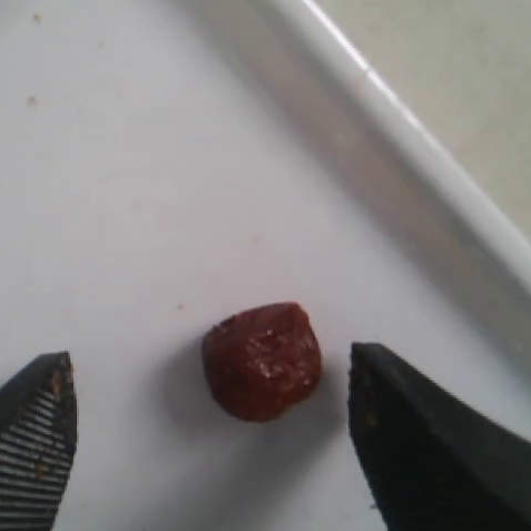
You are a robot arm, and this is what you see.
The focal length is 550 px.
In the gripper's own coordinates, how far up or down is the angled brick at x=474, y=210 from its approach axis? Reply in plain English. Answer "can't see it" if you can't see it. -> can't see it
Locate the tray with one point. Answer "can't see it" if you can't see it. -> x=382, y=111
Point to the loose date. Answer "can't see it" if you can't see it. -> x=262, y=361
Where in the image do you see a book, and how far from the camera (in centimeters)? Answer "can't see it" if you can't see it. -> can't see it
